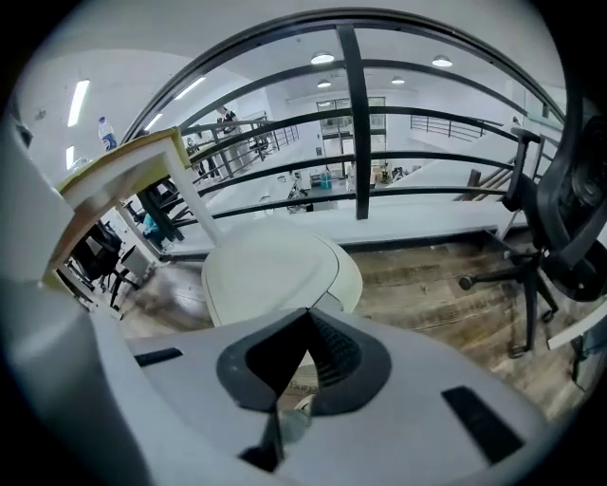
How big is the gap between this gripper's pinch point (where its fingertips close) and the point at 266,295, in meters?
0.076

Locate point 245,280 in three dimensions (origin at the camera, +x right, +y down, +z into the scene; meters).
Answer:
(-0.089, 0.060, 0.192)

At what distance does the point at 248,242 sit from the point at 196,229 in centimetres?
118.8

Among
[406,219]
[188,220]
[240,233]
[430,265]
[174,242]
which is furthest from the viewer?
[174,242]

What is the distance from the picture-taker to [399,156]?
0.481 metres

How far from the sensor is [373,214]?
73.1cm

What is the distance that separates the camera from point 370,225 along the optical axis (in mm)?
686

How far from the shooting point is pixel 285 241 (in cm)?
23.5

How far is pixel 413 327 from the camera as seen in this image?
390mm

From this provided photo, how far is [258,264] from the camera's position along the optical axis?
0.210m

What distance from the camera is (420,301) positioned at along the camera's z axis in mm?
445

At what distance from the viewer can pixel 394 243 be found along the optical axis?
62.9 centimetres

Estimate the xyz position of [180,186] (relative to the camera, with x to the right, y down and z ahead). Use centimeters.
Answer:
(-52.6, -21.9, 46.4)

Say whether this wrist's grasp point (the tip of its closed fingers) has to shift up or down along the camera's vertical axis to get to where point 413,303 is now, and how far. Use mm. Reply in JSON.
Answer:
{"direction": "down", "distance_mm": 196}

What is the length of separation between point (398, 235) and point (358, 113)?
0.548 meters

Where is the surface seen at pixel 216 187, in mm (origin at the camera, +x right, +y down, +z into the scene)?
(-478, -274, 664)

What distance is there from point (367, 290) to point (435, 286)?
1.003 ft

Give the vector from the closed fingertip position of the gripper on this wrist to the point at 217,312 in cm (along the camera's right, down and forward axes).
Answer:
(-11.8, 5.1, 6.2)

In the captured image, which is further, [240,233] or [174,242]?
[174,242]

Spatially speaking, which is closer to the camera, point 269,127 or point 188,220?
point 269,127

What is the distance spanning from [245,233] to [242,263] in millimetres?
79

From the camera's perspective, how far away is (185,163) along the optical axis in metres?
0.446

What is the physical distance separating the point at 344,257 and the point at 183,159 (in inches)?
27.55

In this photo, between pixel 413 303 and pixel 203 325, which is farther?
pixel 203 325

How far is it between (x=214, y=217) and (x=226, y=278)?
2.535 feet

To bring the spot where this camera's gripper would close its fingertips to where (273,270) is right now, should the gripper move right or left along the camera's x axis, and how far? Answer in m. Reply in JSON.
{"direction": "left", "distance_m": 0.040}

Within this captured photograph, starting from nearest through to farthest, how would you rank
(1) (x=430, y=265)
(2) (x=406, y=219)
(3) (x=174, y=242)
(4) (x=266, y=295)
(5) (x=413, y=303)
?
(4) (x=266, y=295), (5) (x=413, y=303), (1) (x=430, y=265), (2) (x=406, y=219), (3) (x=174, y=242)
